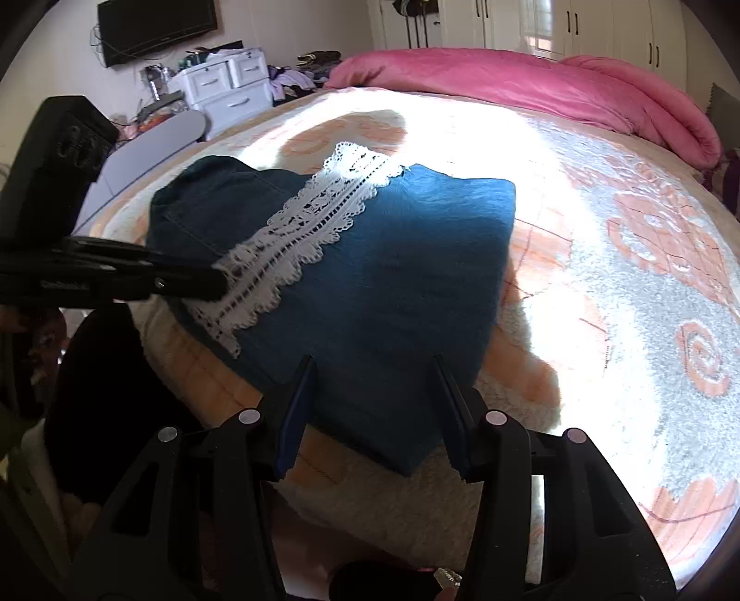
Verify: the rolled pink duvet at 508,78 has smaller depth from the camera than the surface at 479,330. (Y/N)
N.
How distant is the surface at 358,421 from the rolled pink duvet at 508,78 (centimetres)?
90 centimetres or so.
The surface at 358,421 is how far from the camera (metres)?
Maybe 0.12 metres.
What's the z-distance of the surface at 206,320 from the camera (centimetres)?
It's roughly 16 centimetres from the lens.
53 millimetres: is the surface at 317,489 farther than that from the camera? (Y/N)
Y.
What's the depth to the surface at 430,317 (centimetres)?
I'd say 14 centimetres.
